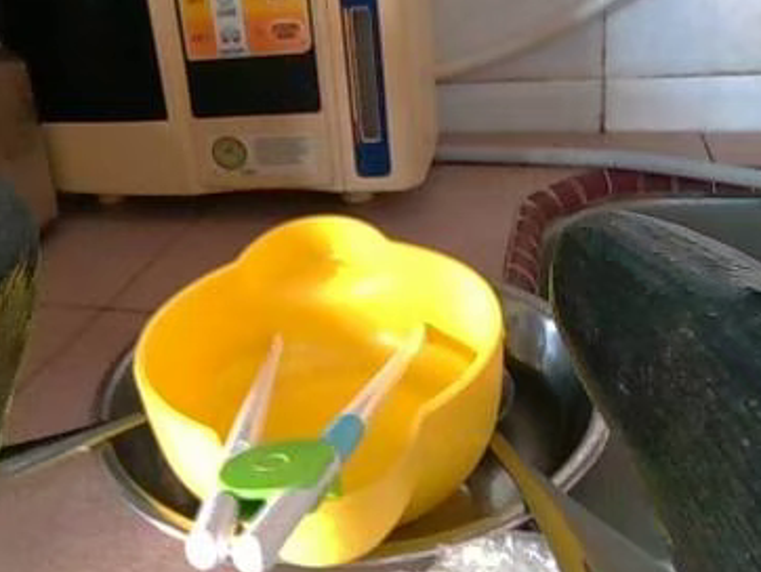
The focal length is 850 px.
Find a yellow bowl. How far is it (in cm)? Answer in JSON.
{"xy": [322, 282], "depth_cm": 31.0}
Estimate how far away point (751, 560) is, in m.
0.067
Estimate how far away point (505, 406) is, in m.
0.274
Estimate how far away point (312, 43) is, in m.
0.430
